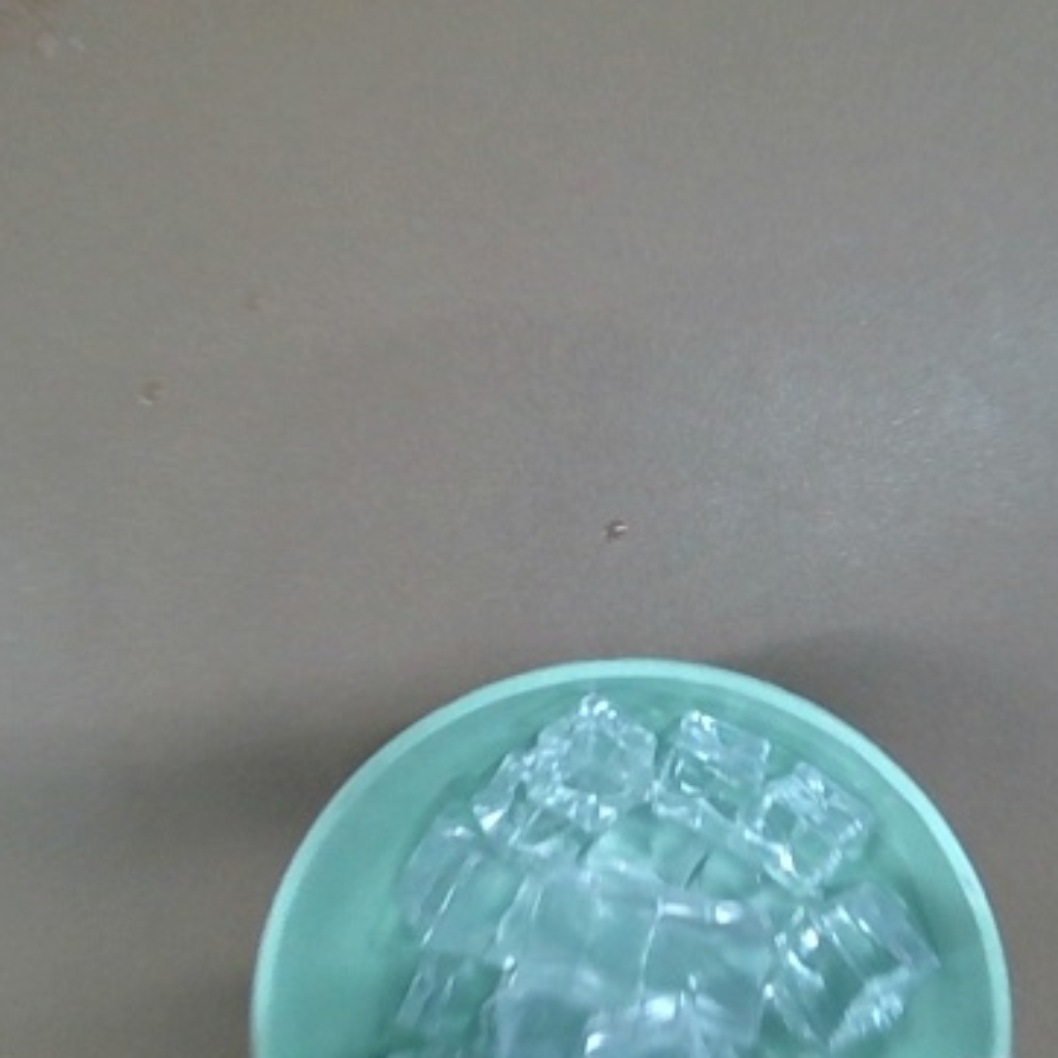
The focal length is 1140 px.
Check this for me: is the ice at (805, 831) narrower than 0.03 metres? Write 1 for yes and 0 for no. -> 1
Which side of the image should the ice move toward to become horizontally centred? -> Left
